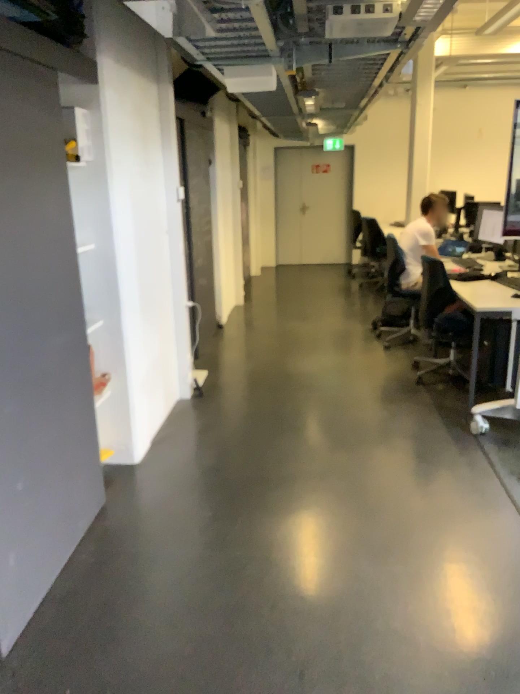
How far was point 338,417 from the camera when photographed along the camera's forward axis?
3906 mm

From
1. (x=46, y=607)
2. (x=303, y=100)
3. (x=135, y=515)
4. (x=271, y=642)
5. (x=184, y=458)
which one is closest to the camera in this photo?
(x=271, y=642)

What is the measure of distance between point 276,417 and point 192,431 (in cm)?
58

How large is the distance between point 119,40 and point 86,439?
6.81 feet

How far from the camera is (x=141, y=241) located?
346cm

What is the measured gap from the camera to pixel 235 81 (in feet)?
10.2

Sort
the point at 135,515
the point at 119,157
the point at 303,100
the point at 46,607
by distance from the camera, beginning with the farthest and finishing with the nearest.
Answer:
the point at 303,100 > the point at 119,157 > the point at 135,515 > the point at 46,607

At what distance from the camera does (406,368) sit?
15.4 feet

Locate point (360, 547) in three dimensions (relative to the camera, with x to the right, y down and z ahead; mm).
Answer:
(441, 906, 2533)

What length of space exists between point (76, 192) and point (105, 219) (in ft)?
0.81

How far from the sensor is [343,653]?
6.50 ft

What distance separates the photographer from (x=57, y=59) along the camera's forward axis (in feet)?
7.70

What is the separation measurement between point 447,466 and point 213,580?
153 centimetres

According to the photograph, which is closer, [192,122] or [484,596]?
[484,596]

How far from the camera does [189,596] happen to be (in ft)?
7.42

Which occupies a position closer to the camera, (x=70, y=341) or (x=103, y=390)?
(x=70, y=341)

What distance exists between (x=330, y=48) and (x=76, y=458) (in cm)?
214

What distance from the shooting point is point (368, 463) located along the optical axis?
327cm

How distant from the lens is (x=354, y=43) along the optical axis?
98.5 inches

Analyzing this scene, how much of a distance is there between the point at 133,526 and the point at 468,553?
4.95 ft

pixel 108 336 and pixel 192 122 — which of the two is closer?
pixel 108 336

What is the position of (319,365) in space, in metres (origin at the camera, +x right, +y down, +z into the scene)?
(0.51, 0.22, 4.92)

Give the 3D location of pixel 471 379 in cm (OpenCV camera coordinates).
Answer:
(141, 27, 386)
